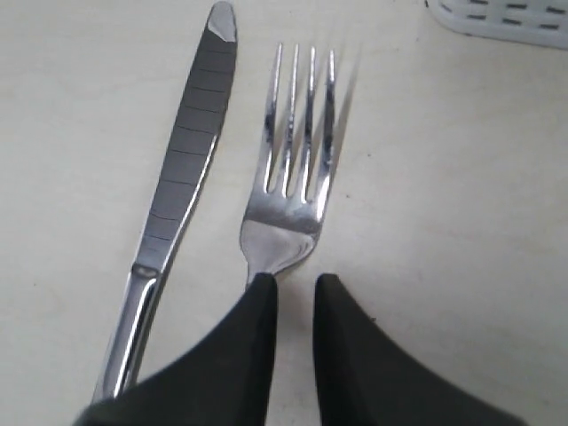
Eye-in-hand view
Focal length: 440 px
Camera-to-surface at (79, 114) range (m)?
0.174
Work out how far the surface at (242, 129) is from the camera's viewpoint. In m, please.
0.153
Depth comparison between the surface at (327, 367) and the surface at (142, 157): which is farther?
surface at (142, 157)
How far back from the lens is the surface at (540, 88) (m)?
0.130
